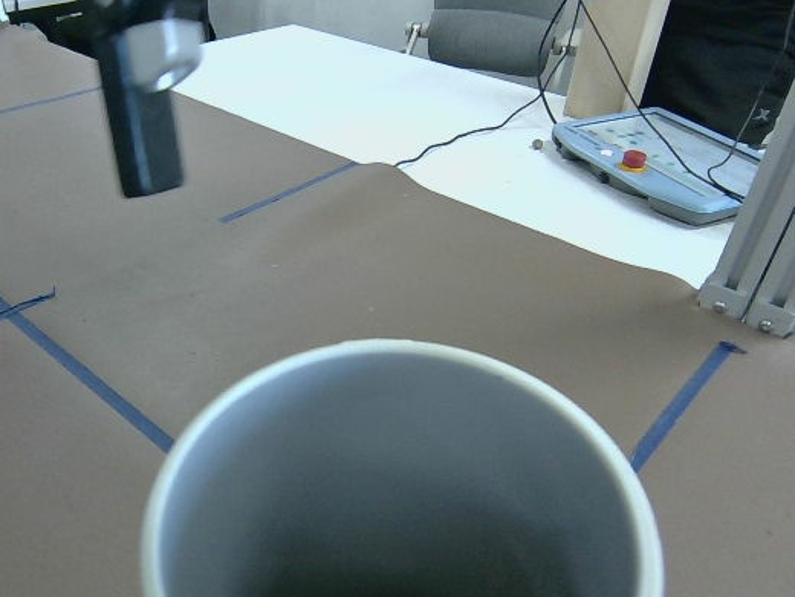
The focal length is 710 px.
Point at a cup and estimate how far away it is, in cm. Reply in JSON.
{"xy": [378, 478], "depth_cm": 15.0}
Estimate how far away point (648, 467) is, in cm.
41.6
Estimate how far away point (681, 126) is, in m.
1.07
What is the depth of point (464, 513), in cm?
14.7
